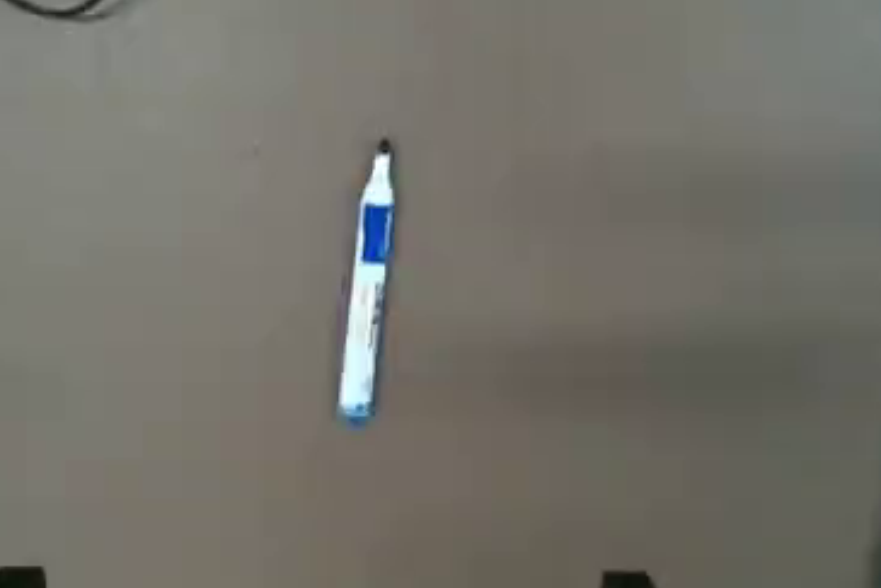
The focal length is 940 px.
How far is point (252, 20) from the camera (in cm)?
43.7
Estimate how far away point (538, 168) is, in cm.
44.6
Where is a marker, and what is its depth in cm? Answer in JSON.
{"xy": [378, 204], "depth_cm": 44.3}
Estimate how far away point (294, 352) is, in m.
0.462
